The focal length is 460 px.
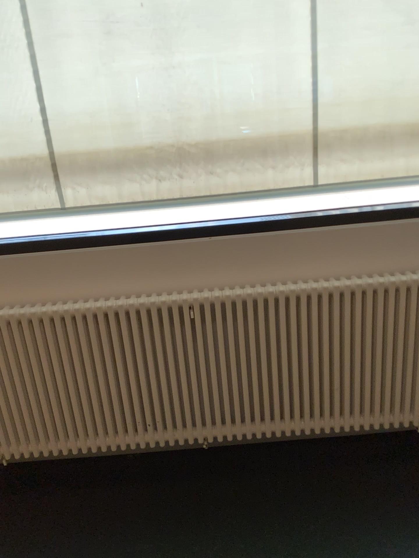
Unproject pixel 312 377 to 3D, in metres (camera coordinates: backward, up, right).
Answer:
(-2.06, -0.46, 0.46)

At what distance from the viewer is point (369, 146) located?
4.44m

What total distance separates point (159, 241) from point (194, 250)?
0.52 feet

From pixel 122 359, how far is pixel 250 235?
31.2 inches

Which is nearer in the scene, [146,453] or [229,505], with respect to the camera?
[229,505]

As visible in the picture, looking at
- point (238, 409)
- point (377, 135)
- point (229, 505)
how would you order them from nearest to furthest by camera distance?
1. point (229, 505)
2. point (238, 409)
3. point (377, 135)

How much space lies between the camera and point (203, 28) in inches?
75.9

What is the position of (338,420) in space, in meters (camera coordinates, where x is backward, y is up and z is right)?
(-2.12, -0.68, 0.60)

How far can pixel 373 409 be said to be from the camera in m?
2.10

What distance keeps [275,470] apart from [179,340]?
75 cm

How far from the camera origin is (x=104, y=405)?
2119mm

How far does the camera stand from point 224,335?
2.06m

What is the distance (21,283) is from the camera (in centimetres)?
202

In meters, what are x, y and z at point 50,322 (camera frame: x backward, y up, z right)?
(-1.98, -0.21, -0.68)

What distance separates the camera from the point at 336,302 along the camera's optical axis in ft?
6.38

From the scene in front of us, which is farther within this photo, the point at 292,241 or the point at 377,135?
the point at 377,135

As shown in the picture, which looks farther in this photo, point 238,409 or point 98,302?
point 238,409

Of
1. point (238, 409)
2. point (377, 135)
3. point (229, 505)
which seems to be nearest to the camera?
point (229, 505)

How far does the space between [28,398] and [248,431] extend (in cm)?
102

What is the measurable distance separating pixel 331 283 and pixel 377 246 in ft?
0.87

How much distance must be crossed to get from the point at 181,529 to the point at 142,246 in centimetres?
117

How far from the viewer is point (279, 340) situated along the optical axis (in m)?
2.00

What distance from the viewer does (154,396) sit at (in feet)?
6.95
